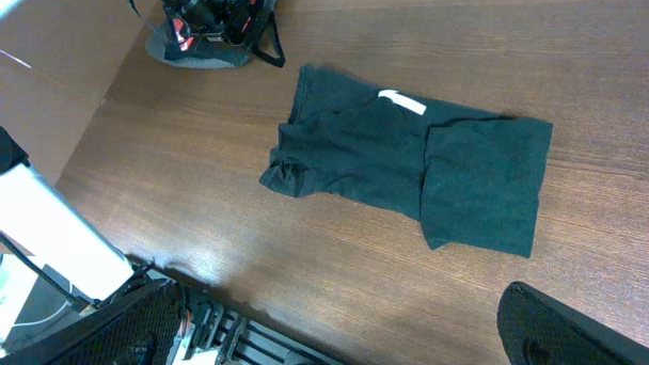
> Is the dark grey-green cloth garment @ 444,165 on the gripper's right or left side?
right
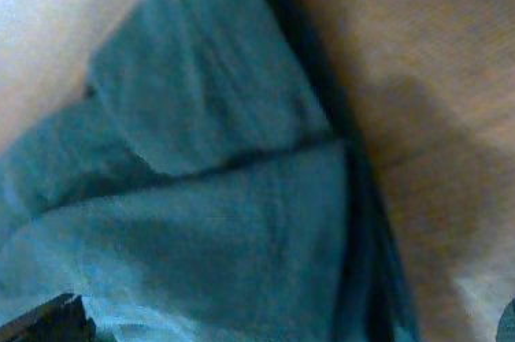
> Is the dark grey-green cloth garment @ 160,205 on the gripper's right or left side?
left
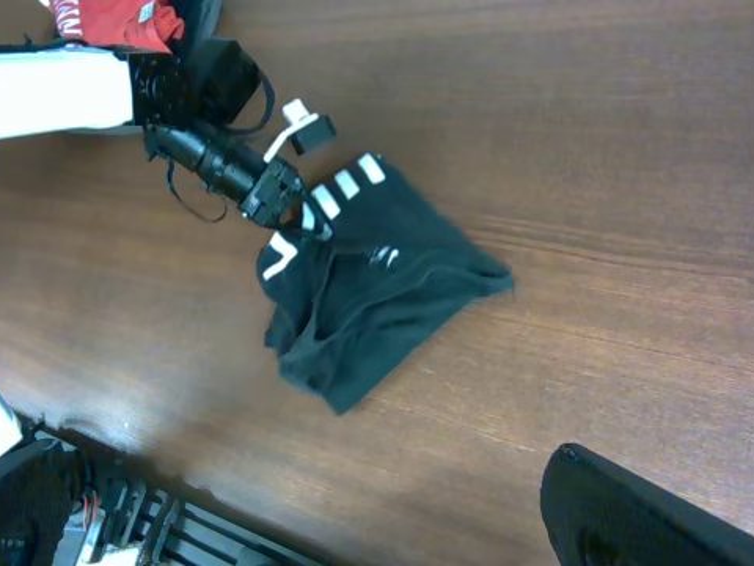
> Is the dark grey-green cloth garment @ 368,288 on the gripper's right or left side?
right
